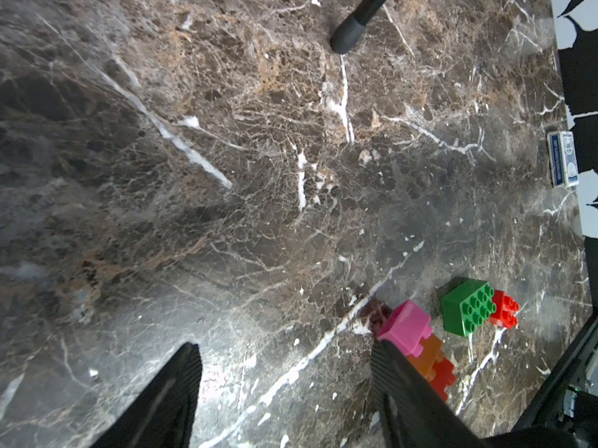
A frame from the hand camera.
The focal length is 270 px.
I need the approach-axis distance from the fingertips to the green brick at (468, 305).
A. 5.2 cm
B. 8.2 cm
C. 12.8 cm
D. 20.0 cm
C. 12.8 cm
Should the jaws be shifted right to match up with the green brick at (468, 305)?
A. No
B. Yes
B. Yes
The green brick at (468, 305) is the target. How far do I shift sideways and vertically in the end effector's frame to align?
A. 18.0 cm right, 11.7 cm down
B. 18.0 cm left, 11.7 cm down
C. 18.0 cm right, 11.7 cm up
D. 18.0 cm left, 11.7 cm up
A. 18.0 cm right, 11.7 cm down
